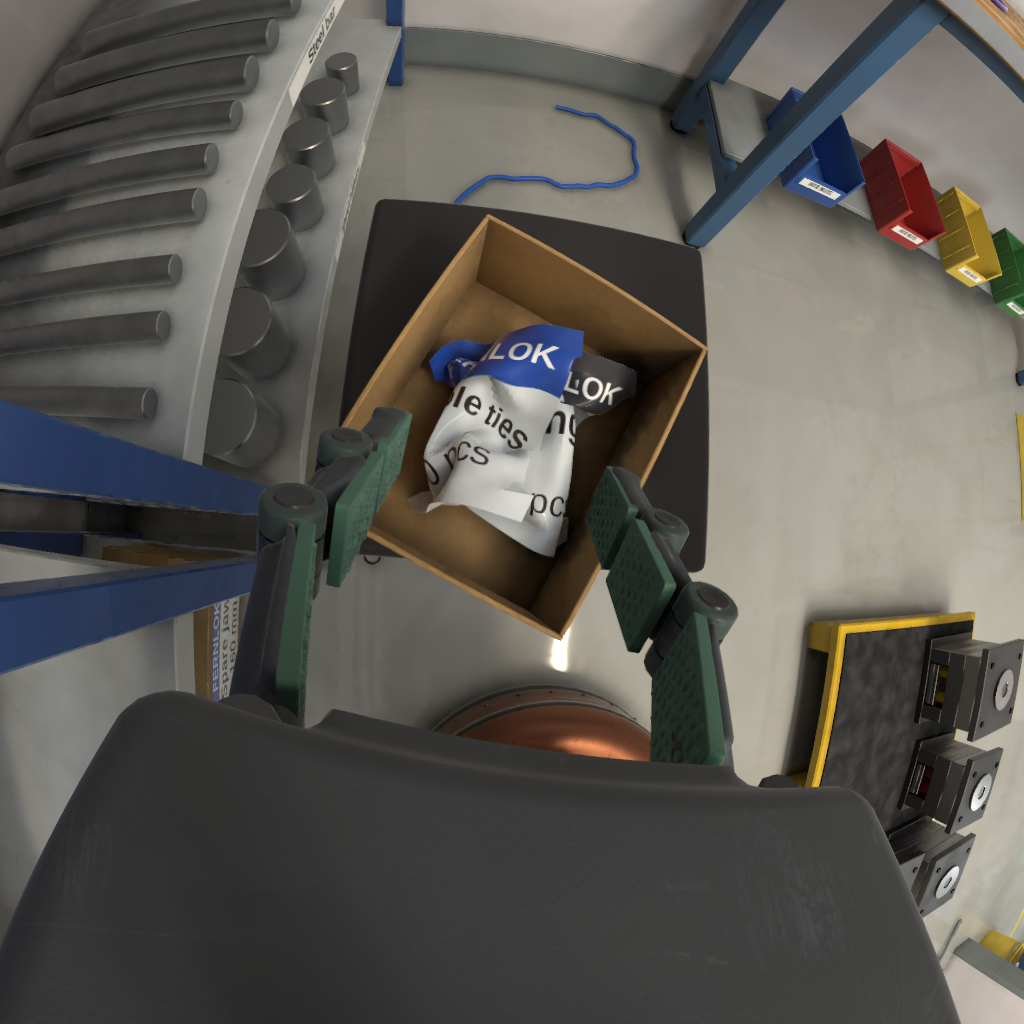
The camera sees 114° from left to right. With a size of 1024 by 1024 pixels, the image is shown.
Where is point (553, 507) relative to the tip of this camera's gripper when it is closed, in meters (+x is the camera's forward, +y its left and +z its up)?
(0.157, -0.030, -0.004)

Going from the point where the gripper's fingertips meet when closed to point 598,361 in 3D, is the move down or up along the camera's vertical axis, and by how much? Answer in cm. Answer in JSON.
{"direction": "up", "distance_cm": 9.3}

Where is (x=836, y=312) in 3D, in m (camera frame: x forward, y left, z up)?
(1.100, -0.852, 0.524)

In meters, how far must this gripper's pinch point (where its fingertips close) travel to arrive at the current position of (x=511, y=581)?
0.196

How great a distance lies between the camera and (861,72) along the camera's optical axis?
0.425 m

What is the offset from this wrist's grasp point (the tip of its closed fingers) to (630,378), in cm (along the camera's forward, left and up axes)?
(16.9, -8.4, 8.5)

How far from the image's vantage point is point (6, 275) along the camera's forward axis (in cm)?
30.2

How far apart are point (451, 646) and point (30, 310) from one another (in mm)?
821

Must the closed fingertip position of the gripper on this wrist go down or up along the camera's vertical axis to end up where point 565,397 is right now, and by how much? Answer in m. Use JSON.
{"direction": "up", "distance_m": 0.069}

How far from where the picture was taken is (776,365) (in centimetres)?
105.4

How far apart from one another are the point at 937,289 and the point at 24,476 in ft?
6.837

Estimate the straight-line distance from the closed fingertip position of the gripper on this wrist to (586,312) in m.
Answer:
0.212

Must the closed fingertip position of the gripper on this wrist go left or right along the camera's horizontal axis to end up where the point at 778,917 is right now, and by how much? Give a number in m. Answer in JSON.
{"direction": "right", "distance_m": 0.029}

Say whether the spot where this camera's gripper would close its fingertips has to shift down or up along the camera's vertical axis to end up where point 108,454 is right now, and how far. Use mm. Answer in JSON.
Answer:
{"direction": "up", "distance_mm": 26}

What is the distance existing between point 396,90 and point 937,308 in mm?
1733

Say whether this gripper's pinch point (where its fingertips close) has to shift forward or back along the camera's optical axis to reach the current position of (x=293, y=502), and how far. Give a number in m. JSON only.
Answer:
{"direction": "back", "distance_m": 0.067}

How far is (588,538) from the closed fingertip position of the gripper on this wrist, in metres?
0.161

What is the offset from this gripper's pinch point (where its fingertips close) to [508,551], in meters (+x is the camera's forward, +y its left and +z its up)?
(0.189, -0.001, -0.034)

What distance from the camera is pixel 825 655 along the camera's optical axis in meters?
1.046

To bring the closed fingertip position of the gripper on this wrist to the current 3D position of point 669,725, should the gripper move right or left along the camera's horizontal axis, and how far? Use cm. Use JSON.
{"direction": "right", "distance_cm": 3.7}
